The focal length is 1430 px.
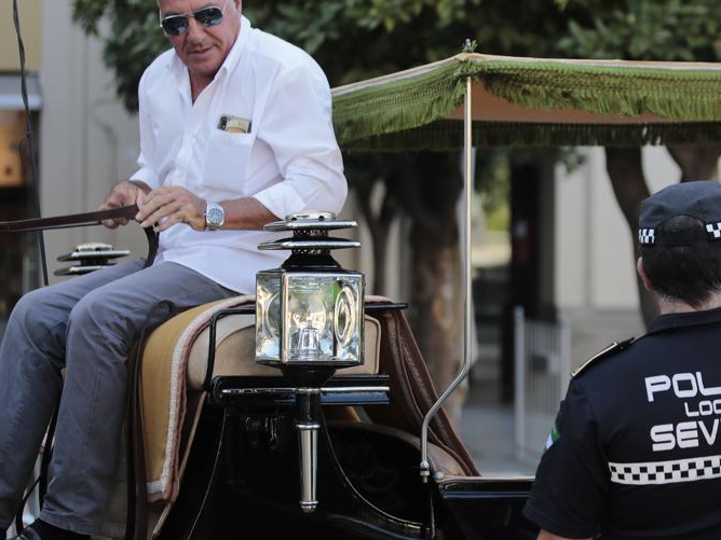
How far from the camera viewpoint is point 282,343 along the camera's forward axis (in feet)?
10.2

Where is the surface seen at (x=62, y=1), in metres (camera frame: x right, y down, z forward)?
(-2.45, -2.22, 12.04)

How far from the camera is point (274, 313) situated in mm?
3148

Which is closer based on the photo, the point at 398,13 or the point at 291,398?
the point at 291,398

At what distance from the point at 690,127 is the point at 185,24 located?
2.18 meters

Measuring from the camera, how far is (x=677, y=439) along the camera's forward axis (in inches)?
101

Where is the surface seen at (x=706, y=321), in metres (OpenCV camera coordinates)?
(0.66, 0.10, 2.67)

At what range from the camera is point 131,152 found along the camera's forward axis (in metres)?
12.1

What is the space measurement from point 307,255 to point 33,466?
0.95 metres

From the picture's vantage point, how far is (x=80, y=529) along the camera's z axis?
132 inches

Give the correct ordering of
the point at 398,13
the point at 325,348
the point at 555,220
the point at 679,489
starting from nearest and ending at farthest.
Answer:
the point at 679,489, the point at 325,348, the point at 398,13, the point at 555,220

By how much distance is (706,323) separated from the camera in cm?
267

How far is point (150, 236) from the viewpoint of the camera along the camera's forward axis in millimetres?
3745

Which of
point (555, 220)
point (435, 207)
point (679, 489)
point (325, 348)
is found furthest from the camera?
point (555, 220)

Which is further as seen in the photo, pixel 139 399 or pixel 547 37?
pixel 547 37

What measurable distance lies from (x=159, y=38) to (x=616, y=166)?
2861mm

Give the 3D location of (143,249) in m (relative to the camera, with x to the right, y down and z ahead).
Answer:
(-1.55, -0.15, 10.40)

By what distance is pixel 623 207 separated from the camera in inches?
300

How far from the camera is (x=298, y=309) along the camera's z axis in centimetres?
310

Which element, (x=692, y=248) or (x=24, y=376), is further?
(x=24, y=376)

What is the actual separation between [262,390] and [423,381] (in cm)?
53

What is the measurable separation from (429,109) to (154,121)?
30.0 inches

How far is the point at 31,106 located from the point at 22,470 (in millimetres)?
8765
